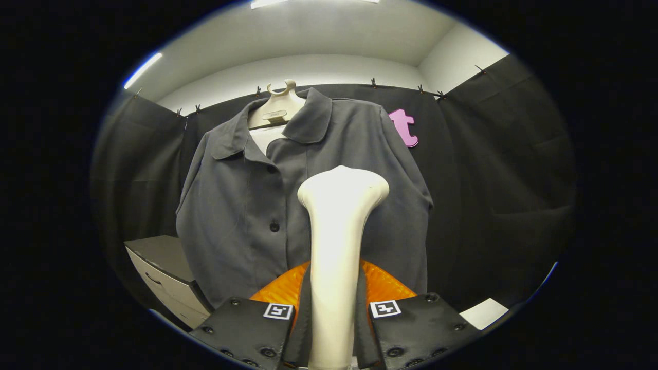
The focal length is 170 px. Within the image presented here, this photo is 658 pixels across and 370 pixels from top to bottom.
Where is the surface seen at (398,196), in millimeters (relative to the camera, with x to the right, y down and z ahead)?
(96, 7, 231)

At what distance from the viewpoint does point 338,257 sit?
0.108 m

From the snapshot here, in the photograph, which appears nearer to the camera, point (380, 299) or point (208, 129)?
point (380, 299)

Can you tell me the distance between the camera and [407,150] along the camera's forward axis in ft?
0.782

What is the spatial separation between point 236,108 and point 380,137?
3.889ft

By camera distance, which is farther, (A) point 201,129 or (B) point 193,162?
(A) point 201,129

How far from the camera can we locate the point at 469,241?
699mm

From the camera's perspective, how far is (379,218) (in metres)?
0.230

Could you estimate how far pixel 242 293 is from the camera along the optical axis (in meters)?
0.216

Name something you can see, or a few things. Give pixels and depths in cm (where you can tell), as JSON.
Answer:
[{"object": "cream garment steamer", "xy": [339, 226], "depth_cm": 12.2}, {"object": "cream hanger", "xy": [277, 105]}, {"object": "dark grey buttoned shirt", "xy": [247, 205], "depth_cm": 23.8}]

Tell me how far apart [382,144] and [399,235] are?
0.162 metres

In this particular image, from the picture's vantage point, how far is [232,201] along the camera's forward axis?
24.2cm

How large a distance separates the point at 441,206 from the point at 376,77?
146.2 centimetres

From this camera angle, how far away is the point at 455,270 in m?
0.723

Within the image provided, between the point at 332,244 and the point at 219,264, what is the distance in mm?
254

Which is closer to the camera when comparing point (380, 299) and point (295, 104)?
point (380, 299)

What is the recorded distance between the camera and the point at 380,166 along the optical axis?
244mm

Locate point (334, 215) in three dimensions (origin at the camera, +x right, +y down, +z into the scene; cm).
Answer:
(0.2, 2.0, 12.7)
